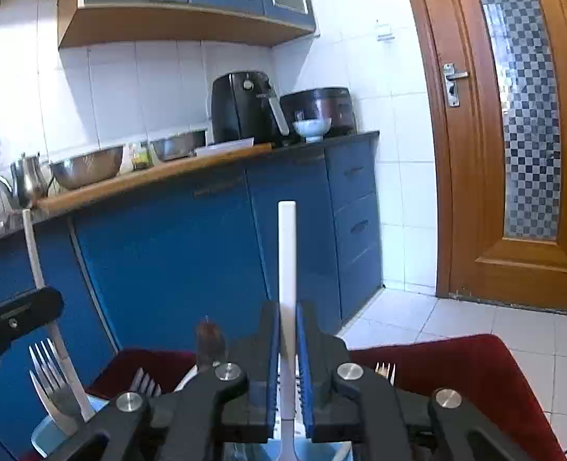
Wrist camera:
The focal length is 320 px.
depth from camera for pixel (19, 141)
About 754 mm
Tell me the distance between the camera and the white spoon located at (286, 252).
About 124 mm
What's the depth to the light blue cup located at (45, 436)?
About 136 mm
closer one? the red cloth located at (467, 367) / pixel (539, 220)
The red cloth located at (467, 367)
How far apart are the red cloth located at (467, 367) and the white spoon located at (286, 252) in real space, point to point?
About 328 mm
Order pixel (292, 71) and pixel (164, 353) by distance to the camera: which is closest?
Pixel (164, 353)
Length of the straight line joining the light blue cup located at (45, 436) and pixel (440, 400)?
About 230 mm
